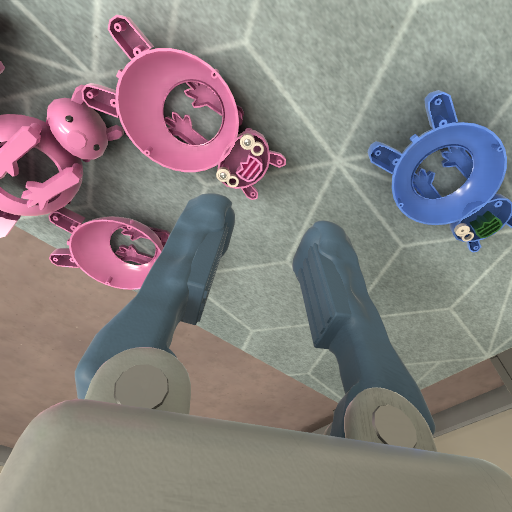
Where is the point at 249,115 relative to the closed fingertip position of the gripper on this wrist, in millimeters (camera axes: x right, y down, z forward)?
(-8, -100, 141)

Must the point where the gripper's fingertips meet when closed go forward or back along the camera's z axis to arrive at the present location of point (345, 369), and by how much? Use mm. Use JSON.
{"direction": "back", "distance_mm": 33}

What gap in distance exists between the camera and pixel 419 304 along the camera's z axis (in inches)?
14.97

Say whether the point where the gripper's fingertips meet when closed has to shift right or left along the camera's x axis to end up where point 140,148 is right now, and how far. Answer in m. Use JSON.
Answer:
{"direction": "left", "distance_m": 0.087}

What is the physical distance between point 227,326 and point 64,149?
0.250 metres

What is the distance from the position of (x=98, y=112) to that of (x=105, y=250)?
12.8cm

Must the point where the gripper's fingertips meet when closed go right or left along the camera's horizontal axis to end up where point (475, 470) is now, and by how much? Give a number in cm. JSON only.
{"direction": "right", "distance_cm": 2.9}

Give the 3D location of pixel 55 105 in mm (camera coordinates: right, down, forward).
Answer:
(-139, -105, 240)

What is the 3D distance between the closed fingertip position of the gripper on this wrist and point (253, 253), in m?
0.222

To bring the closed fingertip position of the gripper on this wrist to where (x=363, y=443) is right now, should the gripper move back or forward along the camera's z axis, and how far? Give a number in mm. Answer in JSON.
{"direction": "back", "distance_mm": 71}

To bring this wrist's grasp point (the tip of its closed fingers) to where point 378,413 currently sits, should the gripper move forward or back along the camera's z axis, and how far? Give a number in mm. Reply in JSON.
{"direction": "back", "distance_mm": 52}

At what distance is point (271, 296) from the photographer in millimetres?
379

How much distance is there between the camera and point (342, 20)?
8.90 inches

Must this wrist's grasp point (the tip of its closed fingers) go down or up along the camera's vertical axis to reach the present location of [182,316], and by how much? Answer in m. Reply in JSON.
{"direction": "down", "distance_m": 0.023}

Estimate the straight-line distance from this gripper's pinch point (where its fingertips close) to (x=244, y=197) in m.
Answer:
0.190

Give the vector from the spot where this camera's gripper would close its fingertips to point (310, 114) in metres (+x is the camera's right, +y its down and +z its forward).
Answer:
(0.038, -0.100, 0.139)

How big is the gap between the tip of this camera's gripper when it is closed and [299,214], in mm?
199

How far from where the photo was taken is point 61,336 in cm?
150.3

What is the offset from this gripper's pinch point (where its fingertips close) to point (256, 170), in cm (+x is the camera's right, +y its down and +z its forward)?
(-0.3, -5.6, 13.5)

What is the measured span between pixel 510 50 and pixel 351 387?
27.2 centimetres
